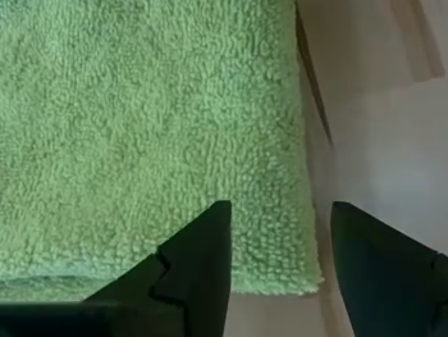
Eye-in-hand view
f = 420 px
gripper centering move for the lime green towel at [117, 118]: Left: 2.2 inches, then up: 0.6 inches
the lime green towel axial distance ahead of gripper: 1.8 inches
